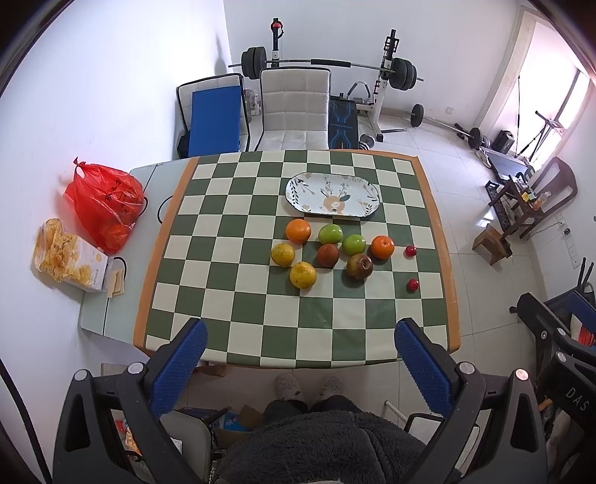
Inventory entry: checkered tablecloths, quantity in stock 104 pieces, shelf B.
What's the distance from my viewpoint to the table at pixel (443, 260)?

57.5 cm.

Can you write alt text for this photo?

Overhead view of a table with colorful fruit and a patterned plate, in a white-walled room with weightlifting equipment.

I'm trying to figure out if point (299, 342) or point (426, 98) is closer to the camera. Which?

Point (299, 342).

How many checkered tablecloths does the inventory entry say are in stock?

The entry lists 104 pieces in stock.

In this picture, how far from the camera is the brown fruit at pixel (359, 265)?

51.4 cm.

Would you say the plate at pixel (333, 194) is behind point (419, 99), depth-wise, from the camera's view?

No.

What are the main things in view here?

There are assorted fruits, a floral plate, a red plastic bag, chairs and barbells.

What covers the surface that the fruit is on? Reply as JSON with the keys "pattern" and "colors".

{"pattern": "checkered", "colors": ["green", "white"]}

